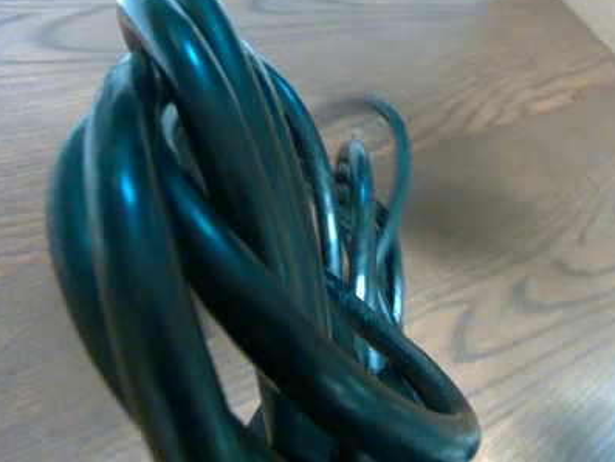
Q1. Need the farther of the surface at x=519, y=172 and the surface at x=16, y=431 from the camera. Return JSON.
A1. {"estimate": "surface at x=519, y=172"}

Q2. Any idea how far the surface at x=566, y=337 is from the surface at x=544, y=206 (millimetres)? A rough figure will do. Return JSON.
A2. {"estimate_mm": 158}

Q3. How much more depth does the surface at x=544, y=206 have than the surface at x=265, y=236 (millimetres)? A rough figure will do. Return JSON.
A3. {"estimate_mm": 499}

